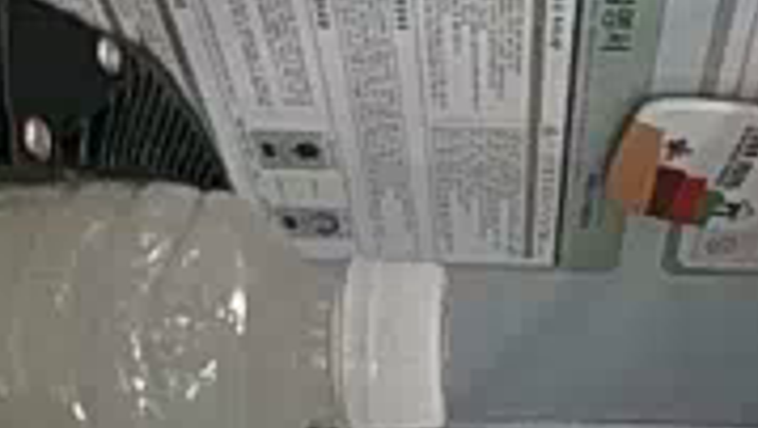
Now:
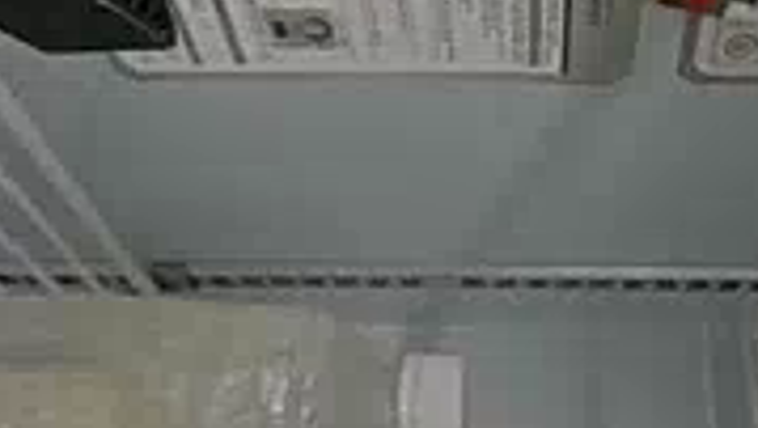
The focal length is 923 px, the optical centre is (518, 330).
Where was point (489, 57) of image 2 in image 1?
[485, 250]
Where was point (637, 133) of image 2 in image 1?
[623, 313]
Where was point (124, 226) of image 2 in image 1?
hidden
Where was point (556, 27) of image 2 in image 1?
[549, 228]
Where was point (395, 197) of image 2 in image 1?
hidden
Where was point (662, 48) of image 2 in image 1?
[648, 246]
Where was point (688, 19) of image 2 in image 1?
[671, 226]
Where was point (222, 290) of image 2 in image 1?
out of view
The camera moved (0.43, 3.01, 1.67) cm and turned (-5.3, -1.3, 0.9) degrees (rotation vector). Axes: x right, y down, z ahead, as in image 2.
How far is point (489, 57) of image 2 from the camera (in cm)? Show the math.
Match in image 1: (485, 250)
Lens distortion: small
With the camera's turn undone = (485, 250) rotated by (5.3, 1.3, -0.9) degrees = (504, 163)
Parallax in y = 163 - 57 = 106 px
Pixels from centre = 163 - 330 = -167 px
Depth = (focal length × move down - pixels from centre × move ahead) / parallax = (923 × 3.01 - (-167) × 1.67) / 106 = (2778.23 - (-278.89)) / 106 = 3057.12 / 106 = 28.8 cm
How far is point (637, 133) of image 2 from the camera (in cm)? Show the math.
Match in image 1: (623, 313)
Lens distortion: small
With the camera's turn undone = (623, 313) rotated by (5.3, 1.3, -0.9) degrees = (644, 225)
Parallax in y = 225 - 133 = 92 px
Pixels from centre = 225 - 330 = -105 px
Depth = (focal length × move down - pixels from centre × move ahead) / parallax = (923 × 3.01 - (-105) × 1.67) / 92 = (2778.23 - (-175.35)) / 92 = 2953.58 / 92 = 32.1 cm
